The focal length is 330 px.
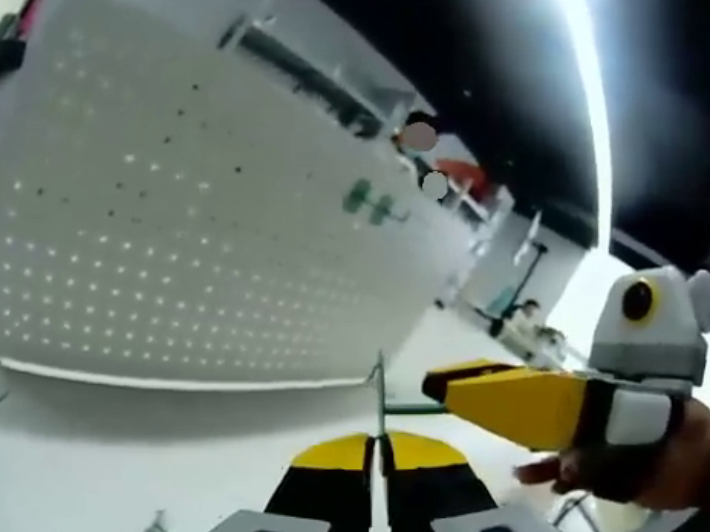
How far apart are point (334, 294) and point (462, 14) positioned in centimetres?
275.4

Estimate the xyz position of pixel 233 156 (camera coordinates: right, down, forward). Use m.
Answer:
(-0.116, -0.104, 0.281)

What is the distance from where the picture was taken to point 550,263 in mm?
4758

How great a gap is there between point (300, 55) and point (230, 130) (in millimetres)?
2184

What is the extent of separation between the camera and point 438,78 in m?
3.025

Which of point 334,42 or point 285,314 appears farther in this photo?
point 334,42

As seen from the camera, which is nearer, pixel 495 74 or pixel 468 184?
pixel 495 74

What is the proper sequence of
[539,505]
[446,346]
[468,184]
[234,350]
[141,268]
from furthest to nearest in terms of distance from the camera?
[468,184], [446,346], [539,505], [234,350], [141,268]

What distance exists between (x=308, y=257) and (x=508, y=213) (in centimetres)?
555.5

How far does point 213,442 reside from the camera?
314mm

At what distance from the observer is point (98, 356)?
10.66 inches

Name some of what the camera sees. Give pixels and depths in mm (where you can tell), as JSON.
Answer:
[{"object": "small metal hook", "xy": [159, 531]}, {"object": "white tabletop", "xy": [49, 474]}, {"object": "white pegboard", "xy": [169, 213], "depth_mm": 267}, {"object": "thin green plate", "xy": [383, 404]}]

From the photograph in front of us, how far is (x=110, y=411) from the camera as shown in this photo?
10.09 inches

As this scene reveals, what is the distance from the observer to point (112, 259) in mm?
247

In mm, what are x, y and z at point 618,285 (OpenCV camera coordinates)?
(157, 9, 147)

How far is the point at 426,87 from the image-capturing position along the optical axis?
328.0cm

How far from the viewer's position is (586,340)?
13.411 feet

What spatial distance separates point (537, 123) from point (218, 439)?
3.778 m
